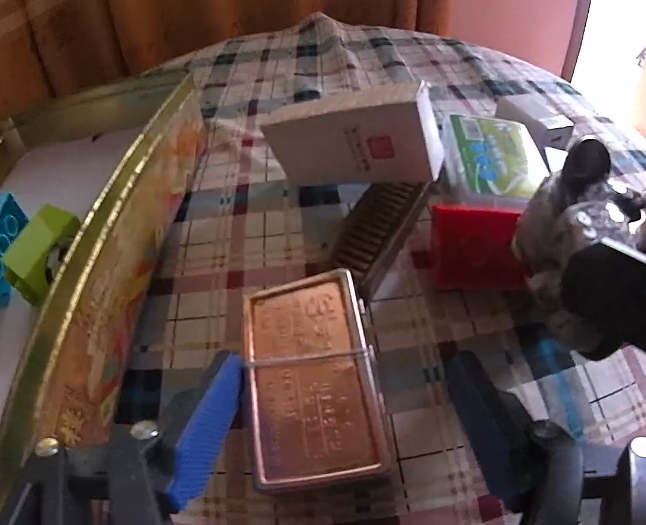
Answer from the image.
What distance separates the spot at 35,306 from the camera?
About 13.9 cm.
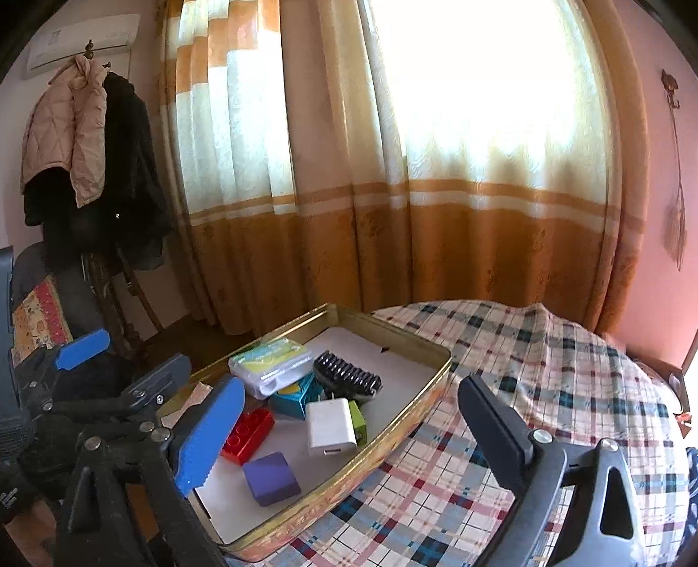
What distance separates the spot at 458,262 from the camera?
About 68.5 cm.
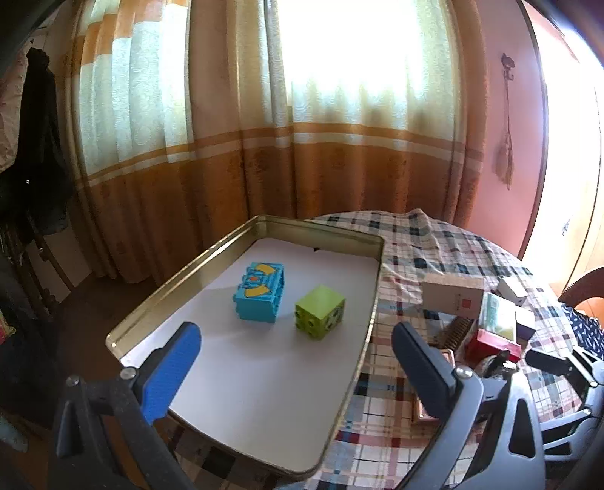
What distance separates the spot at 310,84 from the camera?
About 53.8 cm.
